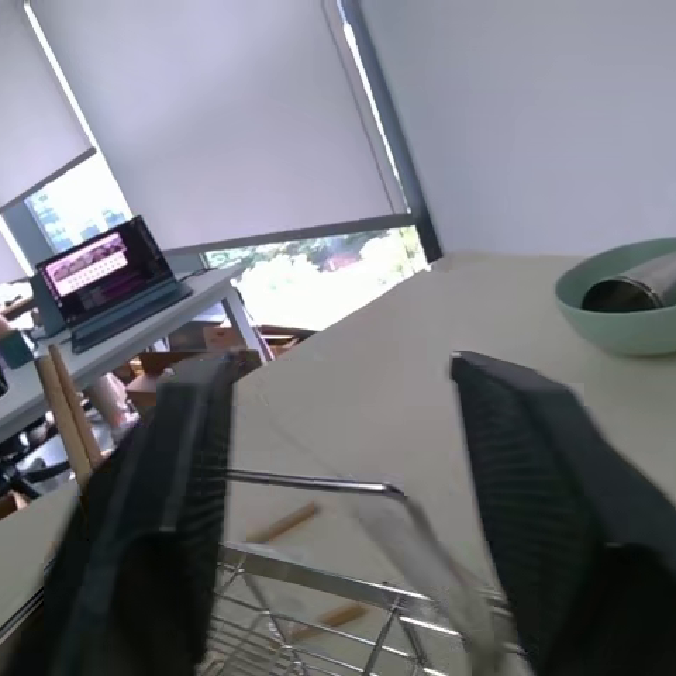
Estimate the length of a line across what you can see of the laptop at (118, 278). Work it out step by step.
Physical size ≈ 29.0 cm
Edges: (57, 309), (163, 256)
Size in pixels = √((163 − 57)² + (309 − 256)²) = 119 px
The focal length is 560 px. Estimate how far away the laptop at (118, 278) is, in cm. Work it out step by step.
Depth = focal length × physical size ÷ size in pixels = 560 × 29.0 ÷ 119 = 136.5 cm
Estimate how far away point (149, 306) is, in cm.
131.9
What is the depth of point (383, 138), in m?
0.989
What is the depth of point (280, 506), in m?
0.465
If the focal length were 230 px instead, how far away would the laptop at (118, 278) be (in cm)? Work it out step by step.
Depth = focal length × physical size ÷ size in pixels = 230 × 29.0 ÷ 119 = 56.1 cm
